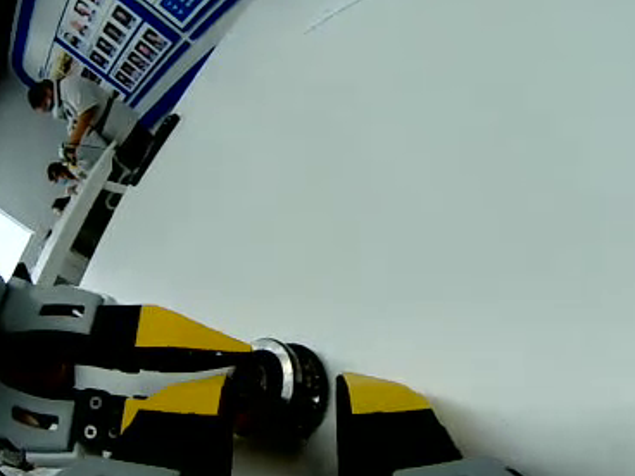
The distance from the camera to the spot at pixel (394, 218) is 15.6 cm.
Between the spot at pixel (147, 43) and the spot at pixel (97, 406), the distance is 320.6 cm.
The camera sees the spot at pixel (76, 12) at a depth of 220.3 cm.
